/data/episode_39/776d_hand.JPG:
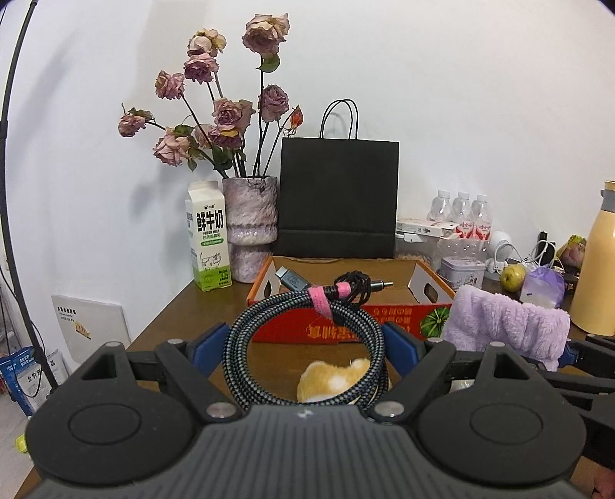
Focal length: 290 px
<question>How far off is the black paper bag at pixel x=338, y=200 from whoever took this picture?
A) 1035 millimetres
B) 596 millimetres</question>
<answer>B</answer>
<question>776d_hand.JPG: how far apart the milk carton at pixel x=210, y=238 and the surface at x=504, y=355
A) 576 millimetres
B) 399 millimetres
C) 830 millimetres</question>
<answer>A</answer>
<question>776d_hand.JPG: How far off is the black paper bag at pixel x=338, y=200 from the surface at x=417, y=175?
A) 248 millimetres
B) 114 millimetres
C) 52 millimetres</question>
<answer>A</answer>
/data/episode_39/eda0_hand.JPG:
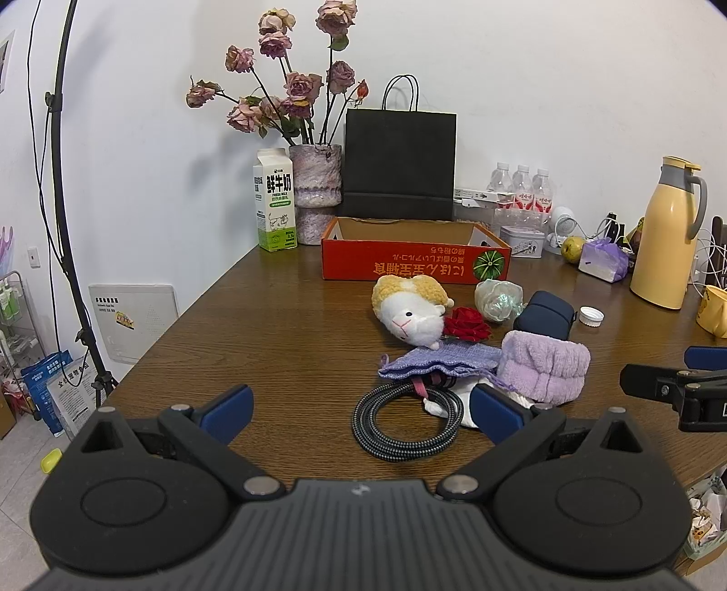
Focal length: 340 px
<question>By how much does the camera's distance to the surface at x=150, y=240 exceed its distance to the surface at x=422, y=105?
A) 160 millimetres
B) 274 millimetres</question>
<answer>A</answer>
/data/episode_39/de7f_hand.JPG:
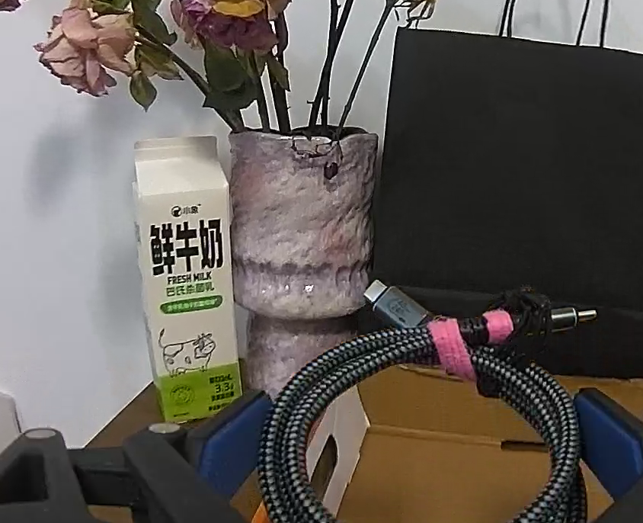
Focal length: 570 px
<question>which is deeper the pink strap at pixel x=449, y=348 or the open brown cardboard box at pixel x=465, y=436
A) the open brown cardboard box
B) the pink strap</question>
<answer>A</answer>
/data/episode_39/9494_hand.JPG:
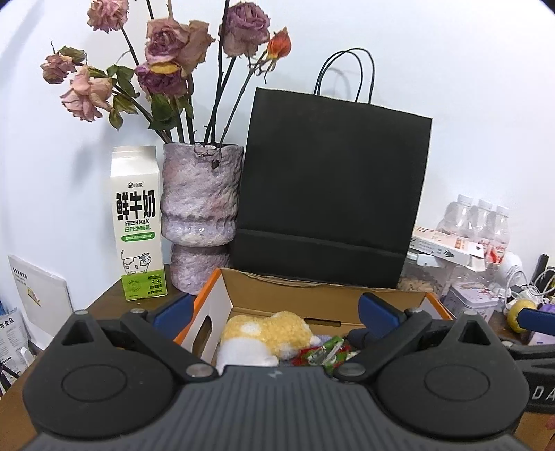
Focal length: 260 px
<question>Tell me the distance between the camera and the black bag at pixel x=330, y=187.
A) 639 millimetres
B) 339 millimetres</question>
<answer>B</answer>
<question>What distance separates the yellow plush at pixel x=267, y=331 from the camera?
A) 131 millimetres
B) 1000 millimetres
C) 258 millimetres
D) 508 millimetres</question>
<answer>C</answer>
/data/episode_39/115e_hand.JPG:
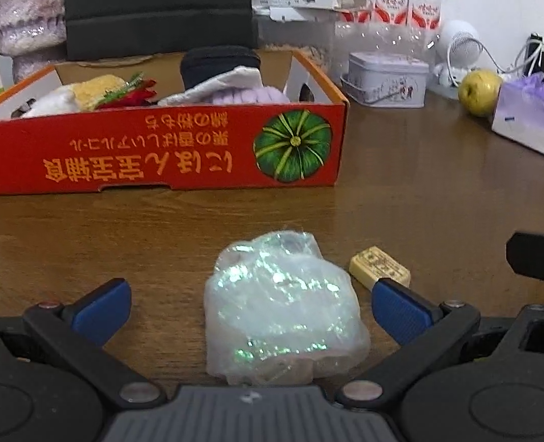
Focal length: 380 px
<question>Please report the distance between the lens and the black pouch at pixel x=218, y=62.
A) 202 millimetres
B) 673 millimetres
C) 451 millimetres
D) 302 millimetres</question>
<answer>D</answer>
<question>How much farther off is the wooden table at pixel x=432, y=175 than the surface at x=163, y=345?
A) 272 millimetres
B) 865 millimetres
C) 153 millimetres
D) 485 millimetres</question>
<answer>C</answer>
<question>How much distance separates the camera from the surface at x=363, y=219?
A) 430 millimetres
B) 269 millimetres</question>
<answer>B</answer>
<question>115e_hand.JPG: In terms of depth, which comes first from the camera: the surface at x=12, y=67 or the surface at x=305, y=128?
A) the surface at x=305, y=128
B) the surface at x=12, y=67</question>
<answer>A</answer>
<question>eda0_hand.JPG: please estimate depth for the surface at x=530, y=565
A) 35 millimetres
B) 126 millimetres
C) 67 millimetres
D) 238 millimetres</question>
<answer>A</answer>
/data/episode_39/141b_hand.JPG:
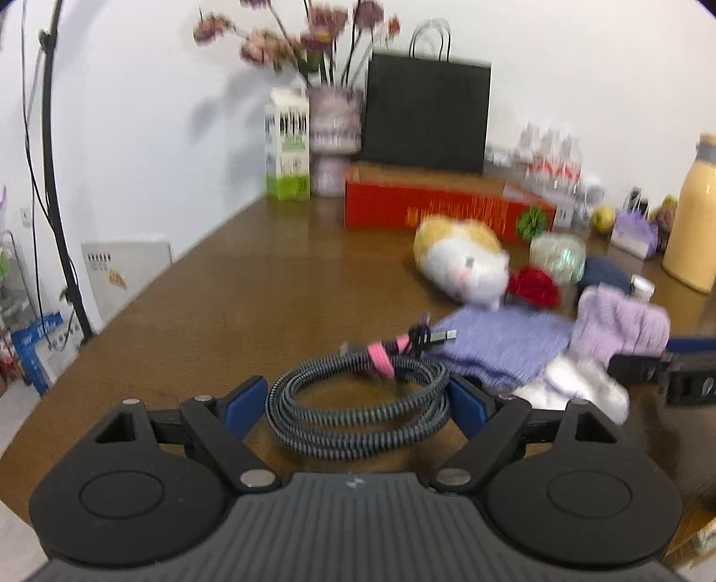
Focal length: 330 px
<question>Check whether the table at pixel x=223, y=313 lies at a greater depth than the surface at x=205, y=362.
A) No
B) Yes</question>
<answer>B</answer>
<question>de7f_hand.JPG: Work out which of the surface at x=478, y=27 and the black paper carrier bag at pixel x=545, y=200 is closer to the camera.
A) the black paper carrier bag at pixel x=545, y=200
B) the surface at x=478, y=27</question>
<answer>A</answer>
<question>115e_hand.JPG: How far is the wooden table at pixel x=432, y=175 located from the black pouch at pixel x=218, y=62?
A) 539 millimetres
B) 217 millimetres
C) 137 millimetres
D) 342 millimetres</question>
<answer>B</answer>
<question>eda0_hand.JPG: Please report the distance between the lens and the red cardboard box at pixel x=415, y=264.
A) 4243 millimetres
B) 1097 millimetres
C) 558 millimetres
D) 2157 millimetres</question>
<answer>C</answer>
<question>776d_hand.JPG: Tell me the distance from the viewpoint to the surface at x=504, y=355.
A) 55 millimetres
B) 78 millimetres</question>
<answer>B</answer>
